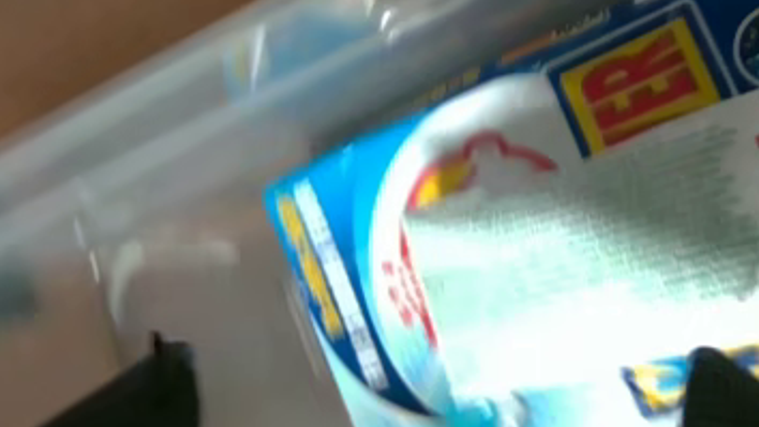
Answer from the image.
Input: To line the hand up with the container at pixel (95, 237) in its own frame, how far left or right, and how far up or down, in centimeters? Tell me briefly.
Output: You'd move 14.5 cm to the left and 8.3 cm down.
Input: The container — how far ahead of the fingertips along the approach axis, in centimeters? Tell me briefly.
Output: 17.4 cm from the fingertips.
